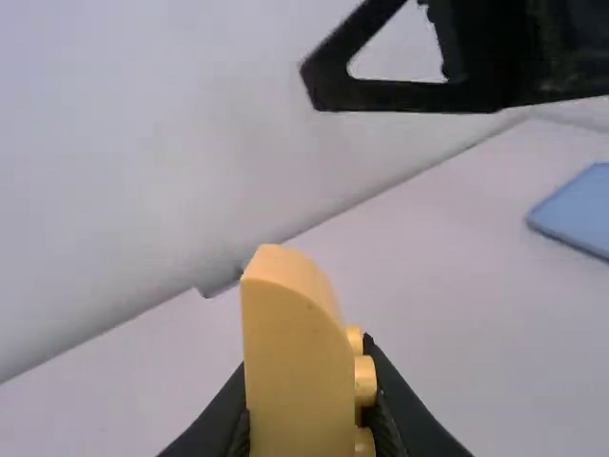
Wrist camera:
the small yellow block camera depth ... 6.4 centimeters.
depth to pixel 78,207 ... 35.4 centimeters.
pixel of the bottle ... Bottle not visible.
